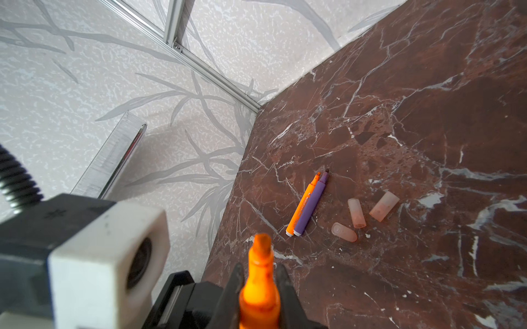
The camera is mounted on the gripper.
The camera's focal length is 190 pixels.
Increasing the gripper's distance from the purple pen seen at (313, 199) requires a lateral move to the left.
Direction to move the gripper sideways, away from the orange pen seen at (289, 231): left.
